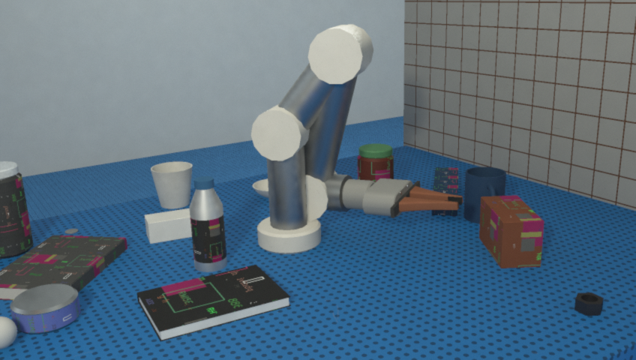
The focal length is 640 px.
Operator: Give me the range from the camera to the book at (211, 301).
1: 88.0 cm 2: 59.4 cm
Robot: 1
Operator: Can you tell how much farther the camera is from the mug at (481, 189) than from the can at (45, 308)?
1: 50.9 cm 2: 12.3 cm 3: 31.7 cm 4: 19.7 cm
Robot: 3
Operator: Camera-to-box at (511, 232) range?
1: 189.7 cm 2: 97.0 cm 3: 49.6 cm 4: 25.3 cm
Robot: 2
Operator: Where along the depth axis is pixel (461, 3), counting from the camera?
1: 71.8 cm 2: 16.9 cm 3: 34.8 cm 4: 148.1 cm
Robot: 4
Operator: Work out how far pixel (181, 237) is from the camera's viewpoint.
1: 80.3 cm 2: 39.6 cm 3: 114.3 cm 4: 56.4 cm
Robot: 3
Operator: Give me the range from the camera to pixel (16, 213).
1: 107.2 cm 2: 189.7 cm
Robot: 1
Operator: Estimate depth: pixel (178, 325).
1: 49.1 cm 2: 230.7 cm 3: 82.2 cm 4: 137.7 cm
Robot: 3
